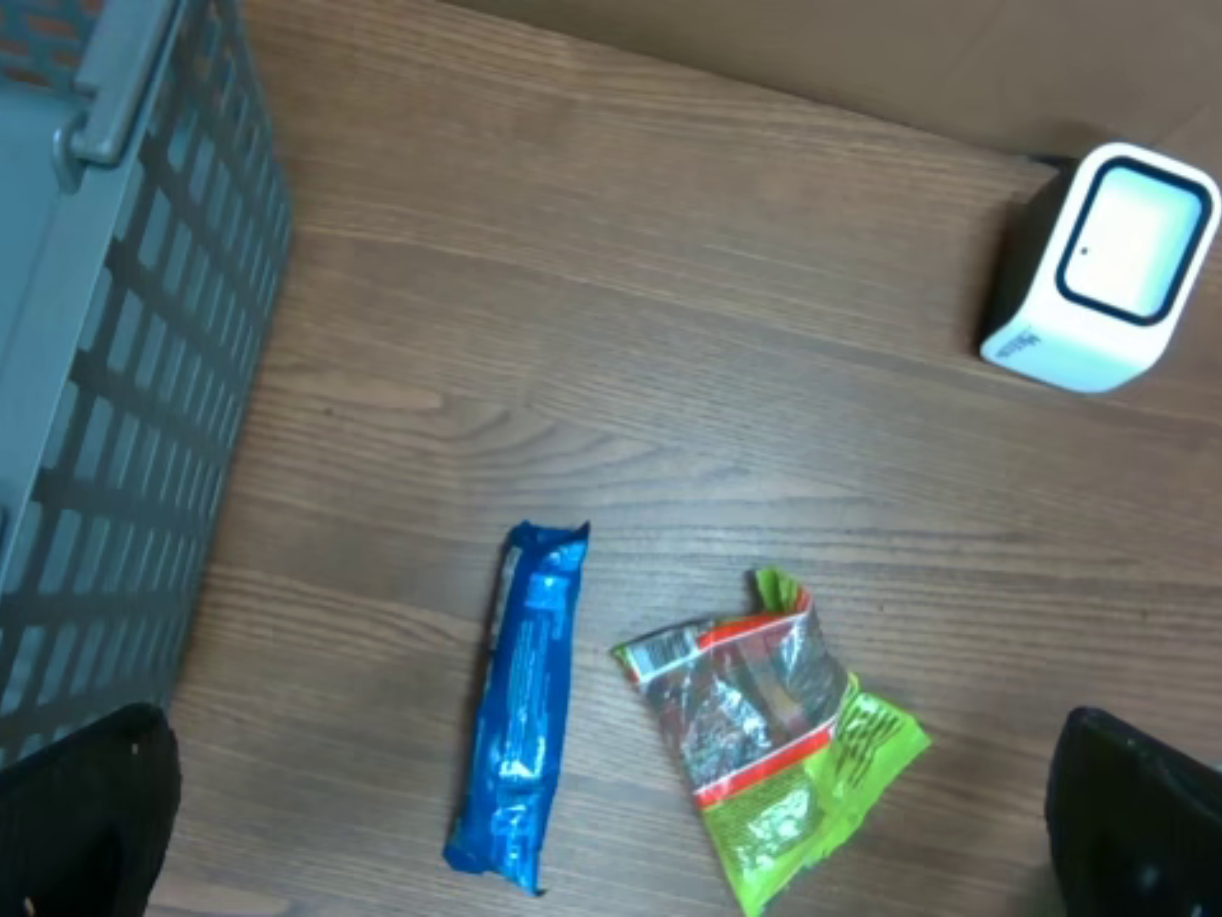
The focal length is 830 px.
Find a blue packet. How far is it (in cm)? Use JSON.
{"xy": [500, 831], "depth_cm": 41.5}
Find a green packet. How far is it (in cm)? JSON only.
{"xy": [793, 747], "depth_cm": 43.4}
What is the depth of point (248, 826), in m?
0.437
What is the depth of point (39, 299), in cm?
20.9
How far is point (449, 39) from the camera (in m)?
0.531
